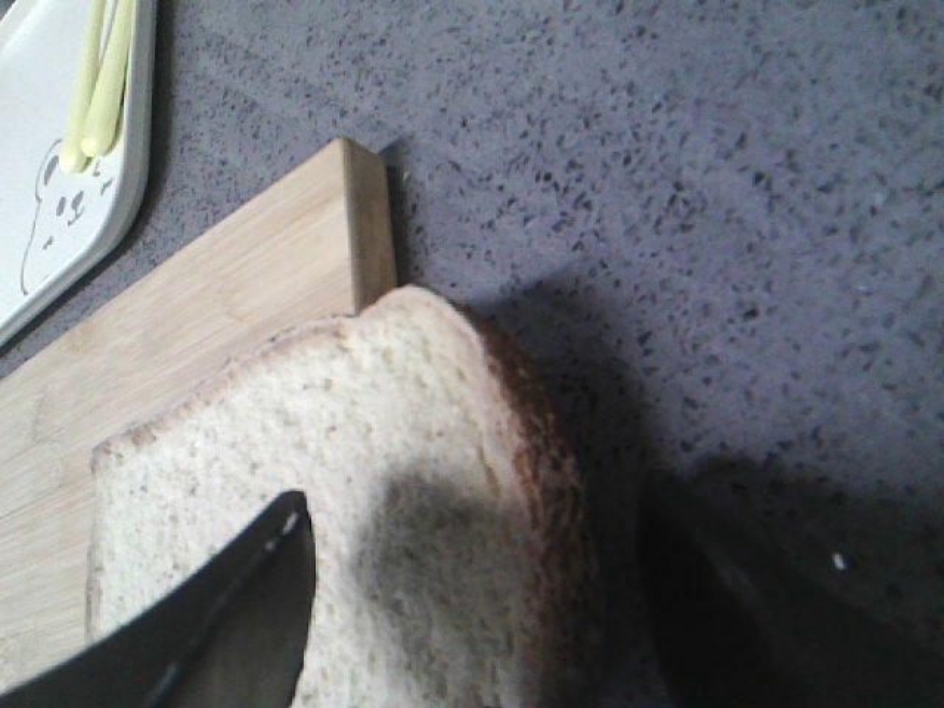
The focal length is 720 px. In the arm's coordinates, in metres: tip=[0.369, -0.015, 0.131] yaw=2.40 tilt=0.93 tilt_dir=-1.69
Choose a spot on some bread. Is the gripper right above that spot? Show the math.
Bread: at (415, 444)
Spot straight below the gripper: (487, 536)
Offset right in the picture ~ -0.015 m
Offset up in the picture ~ 0.016 m
Picture right, in the arm's axes = (cos(yaw), sin(yaw)) = (cos(2.40), sin(2.40)) = (-0.737, 0.675)
Picture up, in the arm's axes = (-sin(yaw), cos(yaw)) = (-0.675, -0.737)
Move = offset right * picture right + offset up * picture up = -0.015 * (-0.737, 0.675) + 0.016 * (-0.675, -0.737) = (0.000, -0.022) m
Goal = tip + move = (0.369, -0.015) + (0.000, -0.022) = (0.369, -0.037) m
Distance to move = sqrt(0.000**2 + (-0.022)**2) = 0.022 m
Lined up (within 0.02 m)? 0.022 >= 0.02, so no
